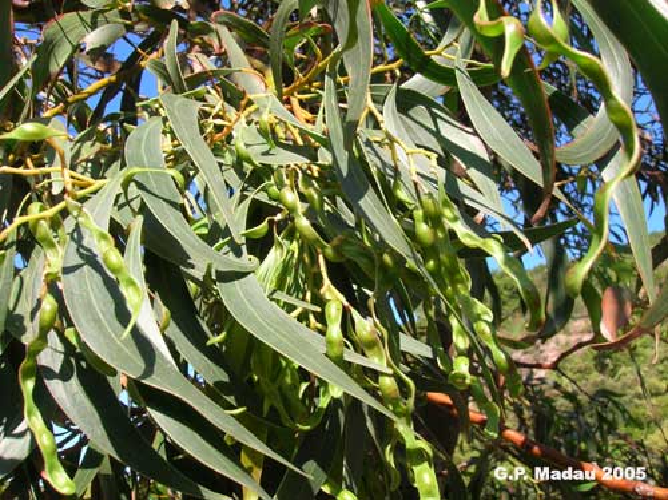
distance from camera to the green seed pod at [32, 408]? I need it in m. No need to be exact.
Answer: 0.58m
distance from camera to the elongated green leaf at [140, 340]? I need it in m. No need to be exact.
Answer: 0.61m
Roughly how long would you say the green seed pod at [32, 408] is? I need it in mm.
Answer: 88mm
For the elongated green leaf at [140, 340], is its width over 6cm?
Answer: no
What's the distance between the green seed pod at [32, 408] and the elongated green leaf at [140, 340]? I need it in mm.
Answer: 61mm
